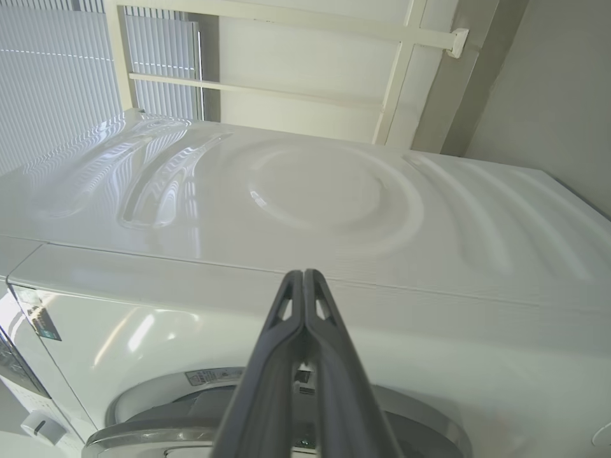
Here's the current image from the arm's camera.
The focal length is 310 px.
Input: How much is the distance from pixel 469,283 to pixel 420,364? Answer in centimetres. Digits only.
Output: 9.9
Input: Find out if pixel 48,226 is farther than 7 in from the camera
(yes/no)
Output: Yes.
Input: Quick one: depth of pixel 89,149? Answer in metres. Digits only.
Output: 0.429
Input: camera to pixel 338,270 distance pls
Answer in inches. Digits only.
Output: 11.3
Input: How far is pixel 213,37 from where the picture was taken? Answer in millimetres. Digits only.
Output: 832
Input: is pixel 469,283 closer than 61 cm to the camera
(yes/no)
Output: Yes.
